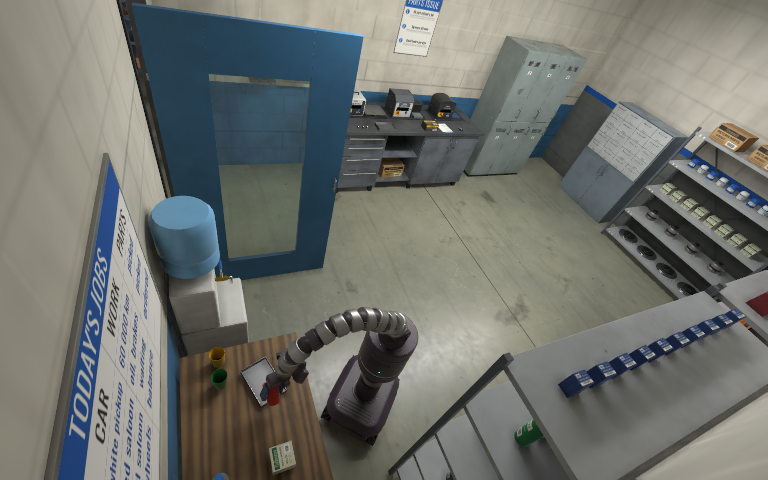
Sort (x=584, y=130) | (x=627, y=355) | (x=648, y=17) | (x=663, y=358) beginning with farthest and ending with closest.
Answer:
(x=584, y=130) → (x=648, y=17) → (x=663, y=358) → (x=627, y=355)

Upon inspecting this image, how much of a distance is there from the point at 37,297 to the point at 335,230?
330.9 cm

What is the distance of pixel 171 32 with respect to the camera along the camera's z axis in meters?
1.686

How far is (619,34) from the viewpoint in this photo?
4996 millimetres

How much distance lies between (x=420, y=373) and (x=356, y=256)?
4.379ft

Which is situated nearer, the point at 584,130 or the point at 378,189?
the point at 378,189

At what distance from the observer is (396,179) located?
14.953 feet

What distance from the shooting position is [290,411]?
1770 mm

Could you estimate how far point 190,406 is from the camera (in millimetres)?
1683

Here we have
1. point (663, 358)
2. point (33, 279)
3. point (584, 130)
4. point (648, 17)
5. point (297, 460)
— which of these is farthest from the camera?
point (584, 130)

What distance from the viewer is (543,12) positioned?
14.162 feet

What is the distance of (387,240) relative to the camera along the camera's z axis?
396.1 cm

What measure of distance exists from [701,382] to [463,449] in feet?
3.455

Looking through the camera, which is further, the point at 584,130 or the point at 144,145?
the point at 584,130

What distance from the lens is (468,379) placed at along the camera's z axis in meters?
3.006

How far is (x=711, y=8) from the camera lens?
4083 mm

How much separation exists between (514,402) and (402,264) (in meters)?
2.257

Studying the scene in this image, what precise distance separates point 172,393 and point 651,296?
16.652ft

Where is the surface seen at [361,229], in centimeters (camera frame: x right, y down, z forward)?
(-25.4, -11.8, 398.7)

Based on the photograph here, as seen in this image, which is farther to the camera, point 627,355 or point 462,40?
point 462,40

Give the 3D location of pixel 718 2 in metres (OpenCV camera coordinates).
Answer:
(3.805, -2.701, 4.023)

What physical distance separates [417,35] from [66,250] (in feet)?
13.417

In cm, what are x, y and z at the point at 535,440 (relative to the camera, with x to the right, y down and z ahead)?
(59.7, 79.0, 139.3)
